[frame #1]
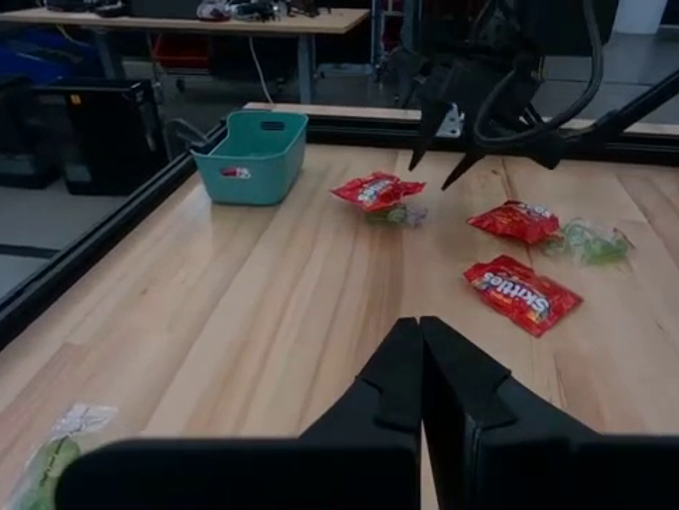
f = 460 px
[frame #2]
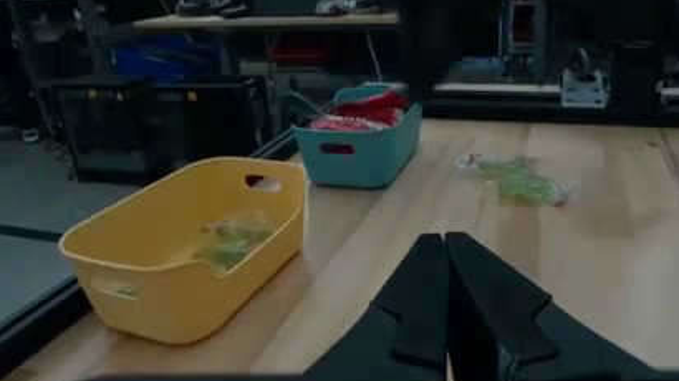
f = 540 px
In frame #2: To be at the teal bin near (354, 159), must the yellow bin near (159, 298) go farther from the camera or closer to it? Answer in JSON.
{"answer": "farther"}
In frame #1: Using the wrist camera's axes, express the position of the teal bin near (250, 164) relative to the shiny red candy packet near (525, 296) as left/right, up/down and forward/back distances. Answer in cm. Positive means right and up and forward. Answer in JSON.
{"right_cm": -24.2, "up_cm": 12.5, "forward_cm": 10.3}
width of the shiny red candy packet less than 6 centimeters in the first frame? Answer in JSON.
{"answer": false}
